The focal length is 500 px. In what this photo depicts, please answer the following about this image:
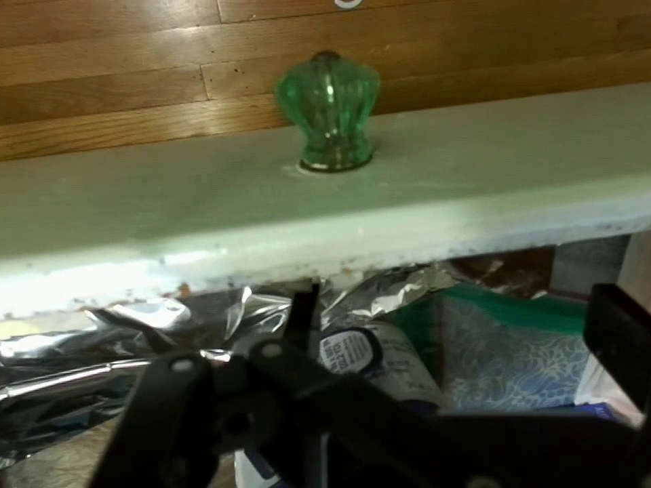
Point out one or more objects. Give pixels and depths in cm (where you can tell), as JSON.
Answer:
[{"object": "green glass knob", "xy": [330, 112]}, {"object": "patterned blue bag", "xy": [508, 359], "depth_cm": 26.2}]

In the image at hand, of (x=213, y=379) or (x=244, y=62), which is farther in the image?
(x=244, y=62)

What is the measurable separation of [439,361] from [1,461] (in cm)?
22.7

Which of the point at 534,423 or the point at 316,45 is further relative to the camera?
the point at 316,45

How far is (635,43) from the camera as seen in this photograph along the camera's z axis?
0.871 m

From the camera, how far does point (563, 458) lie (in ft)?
0.270

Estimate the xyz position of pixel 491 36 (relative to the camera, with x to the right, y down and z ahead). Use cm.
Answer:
(29.0, -36.4, 85.7)

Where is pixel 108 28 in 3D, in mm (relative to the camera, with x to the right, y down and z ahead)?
(-345, -343, 819)

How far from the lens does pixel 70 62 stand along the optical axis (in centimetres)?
83.7

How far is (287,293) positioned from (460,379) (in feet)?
0.375

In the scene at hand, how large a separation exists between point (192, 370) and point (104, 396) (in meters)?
0.161

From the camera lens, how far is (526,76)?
88.7 cm

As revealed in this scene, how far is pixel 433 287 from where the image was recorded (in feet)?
0.775

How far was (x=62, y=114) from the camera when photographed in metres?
0.869

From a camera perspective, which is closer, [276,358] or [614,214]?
[276,358]

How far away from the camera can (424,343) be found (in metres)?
0.257

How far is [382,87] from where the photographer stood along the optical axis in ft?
3.001

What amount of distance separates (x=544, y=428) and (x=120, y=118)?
3.000 ft
